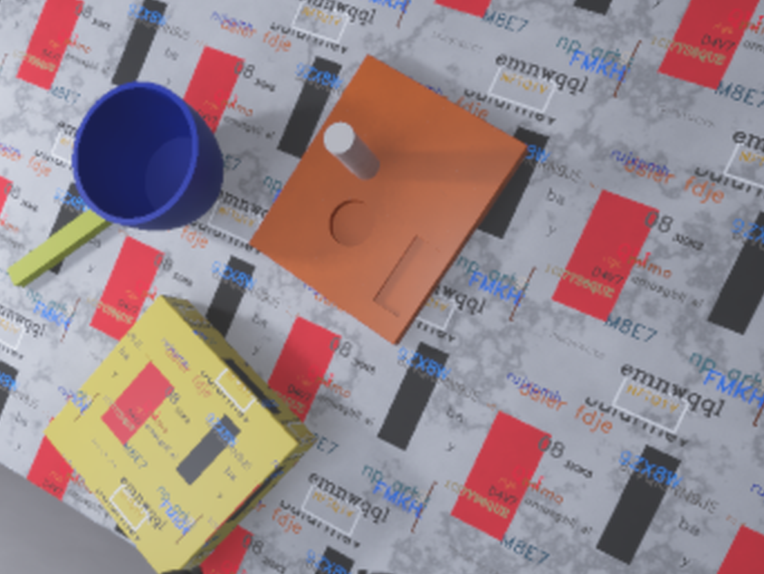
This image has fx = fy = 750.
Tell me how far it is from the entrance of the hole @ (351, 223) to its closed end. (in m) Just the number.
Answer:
0.008
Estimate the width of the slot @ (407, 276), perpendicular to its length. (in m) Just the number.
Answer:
0.021
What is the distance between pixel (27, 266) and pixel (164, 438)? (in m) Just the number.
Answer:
0.192
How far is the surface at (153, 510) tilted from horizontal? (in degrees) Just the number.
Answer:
0
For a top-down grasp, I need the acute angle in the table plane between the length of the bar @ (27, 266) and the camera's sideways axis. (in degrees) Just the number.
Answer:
30
